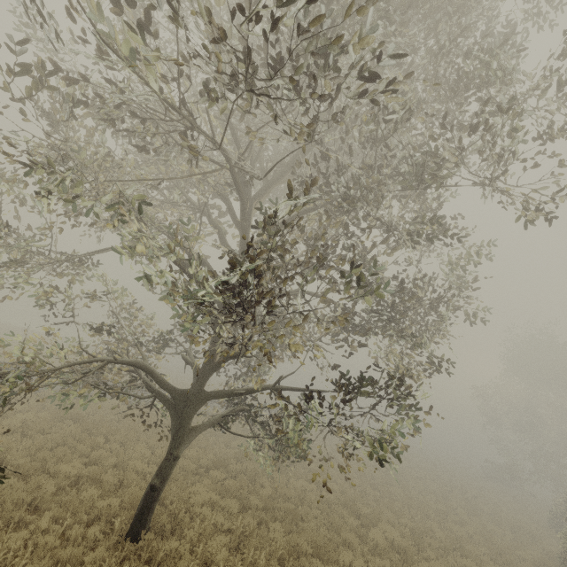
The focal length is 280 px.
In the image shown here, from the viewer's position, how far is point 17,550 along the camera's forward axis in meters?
5.86

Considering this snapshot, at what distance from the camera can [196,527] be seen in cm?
786

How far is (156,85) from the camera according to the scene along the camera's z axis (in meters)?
3.58

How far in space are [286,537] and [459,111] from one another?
13.0 metres

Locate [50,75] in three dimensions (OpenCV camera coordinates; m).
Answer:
(-3.90, -3.48, 4.75)

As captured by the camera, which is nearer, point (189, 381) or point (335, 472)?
point (335, 472)

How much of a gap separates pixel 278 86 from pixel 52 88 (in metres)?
4.03

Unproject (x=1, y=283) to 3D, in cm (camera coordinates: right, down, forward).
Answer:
(-694, 1, 698)

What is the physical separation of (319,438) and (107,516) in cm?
2186

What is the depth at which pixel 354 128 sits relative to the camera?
375cm

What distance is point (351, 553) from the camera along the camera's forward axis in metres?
9.16

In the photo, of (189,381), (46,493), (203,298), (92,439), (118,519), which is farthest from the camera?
(189,381)

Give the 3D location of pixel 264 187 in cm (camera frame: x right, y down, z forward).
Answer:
(-63, -316, 932)

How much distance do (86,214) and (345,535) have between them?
41.3ft

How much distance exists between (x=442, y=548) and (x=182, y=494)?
37.2 ft

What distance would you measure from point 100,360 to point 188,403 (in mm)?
2555

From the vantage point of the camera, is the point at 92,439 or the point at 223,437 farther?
the point at 223,437

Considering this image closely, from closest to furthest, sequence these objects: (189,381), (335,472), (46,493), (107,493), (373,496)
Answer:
(46,493), (107,493), (373,496), (335,472), (189,381)

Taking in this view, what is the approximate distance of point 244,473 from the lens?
13.5 meters

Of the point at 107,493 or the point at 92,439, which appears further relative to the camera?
the point at 92,439

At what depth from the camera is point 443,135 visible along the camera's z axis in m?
7.11
